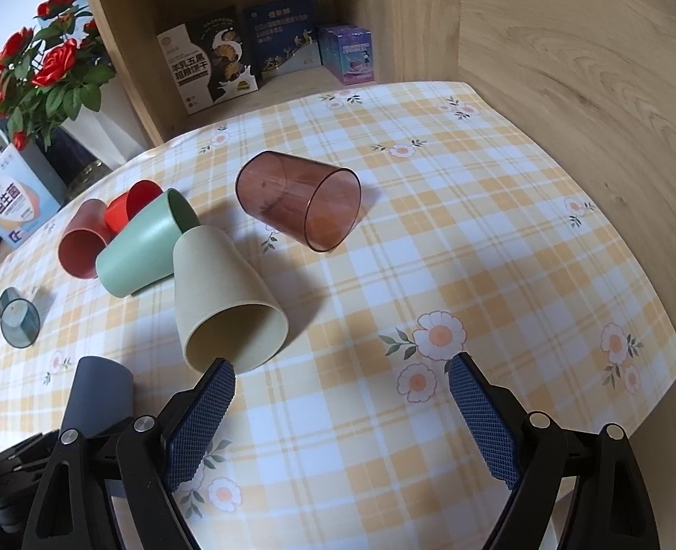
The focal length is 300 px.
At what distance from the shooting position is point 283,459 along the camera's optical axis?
168 mm

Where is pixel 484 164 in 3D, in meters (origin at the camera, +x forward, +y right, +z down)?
(0.306, 0.173, -0.132)

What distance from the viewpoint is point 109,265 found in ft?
0.71

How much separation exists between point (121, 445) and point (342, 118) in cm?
43.7

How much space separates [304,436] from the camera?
0.578 ft

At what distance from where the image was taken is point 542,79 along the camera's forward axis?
0.863 ft

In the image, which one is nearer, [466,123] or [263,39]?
[466,123]

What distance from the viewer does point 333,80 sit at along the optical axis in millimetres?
543

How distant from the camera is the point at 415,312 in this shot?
0.22 meters

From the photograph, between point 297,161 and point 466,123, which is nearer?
point 297,161

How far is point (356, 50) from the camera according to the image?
455 millimetres

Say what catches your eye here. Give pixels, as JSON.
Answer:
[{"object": "clear brown cup", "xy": [298, 202]}]

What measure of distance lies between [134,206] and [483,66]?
1.780 feet

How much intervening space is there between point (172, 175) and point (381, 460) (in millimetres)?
430

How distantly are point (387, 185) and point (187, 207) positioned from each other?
20.6cm

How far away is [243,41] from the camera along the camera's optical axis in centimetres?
46.5

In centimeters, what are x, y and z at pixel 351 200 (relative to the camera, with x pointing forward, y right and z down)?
(24.7, 1.1, -6.3)

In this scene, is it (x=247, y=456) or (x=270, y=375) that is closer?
(x=247, y=456)
